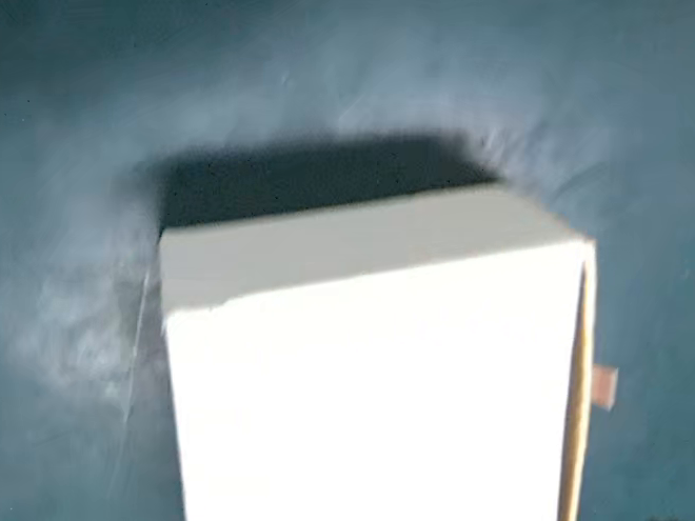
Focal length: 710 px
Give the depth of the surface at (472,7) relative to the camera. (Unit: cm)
approx. 16.1 centimetres
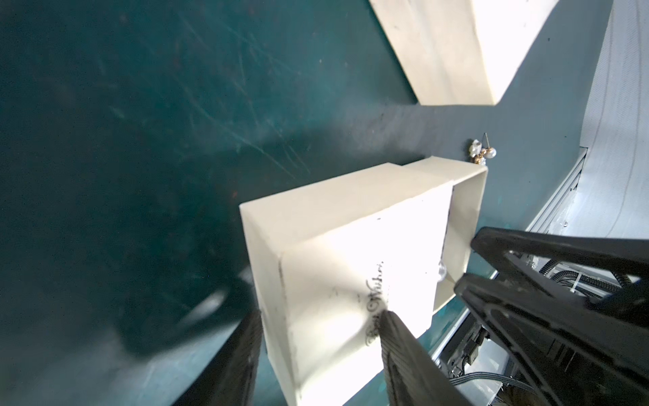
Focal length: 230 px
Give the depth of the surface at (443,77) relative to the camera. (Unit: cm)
approx. 9.3 centimetres
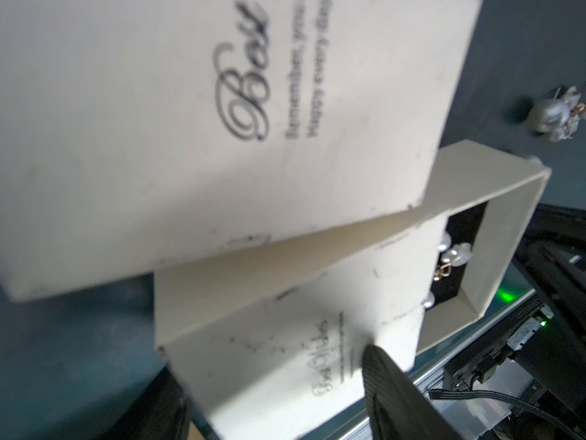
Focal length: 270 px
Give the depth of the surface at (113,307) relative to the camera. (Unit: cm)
approx. 8.8 centimetres
